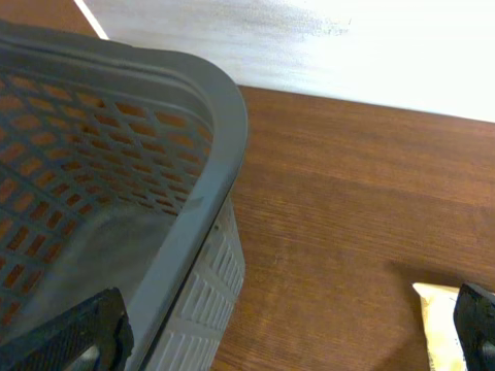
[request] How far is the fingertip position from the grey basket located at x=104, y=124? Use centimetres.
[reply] 26.2
